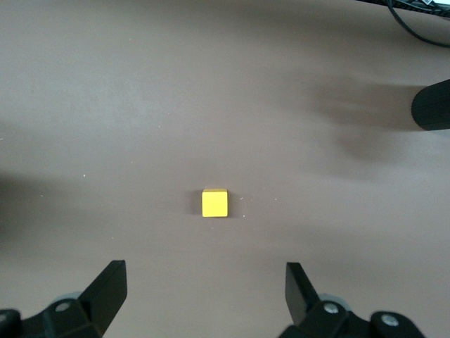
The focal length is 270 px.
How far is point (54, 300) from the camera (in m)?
0.60
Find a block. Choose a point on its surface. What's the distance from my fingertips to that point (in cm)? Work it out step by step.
Where the fingertips would meet: at (208, 269), depth ~ 16.4 cm
Block: at (214, 203), depth ~ 54.2 cm
Forward = object depth - fingertip depth = 54.2 - 16.4 = 37.8 cm
Right of the fingertips ~ -1.3 cm
Down from the fingertips ~ 0.6 cm
Distance = sqrt(forward**2 + right**2 + down**2) = sqrt(37.8**2 + (-1.3)**2 + 0.6**2) = 37.8 cm
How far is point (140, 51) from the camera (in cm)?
57.0
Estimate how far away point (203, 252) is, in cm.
59.7
